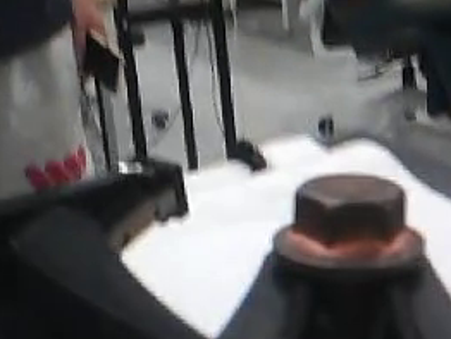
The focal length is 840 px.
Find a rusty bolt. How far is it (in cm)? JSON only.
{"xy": [341, 207], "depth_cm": 10.7}
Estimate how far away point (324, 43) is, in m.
3.179
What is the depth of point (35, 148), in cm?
132.6
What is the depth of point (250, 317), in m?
0.095
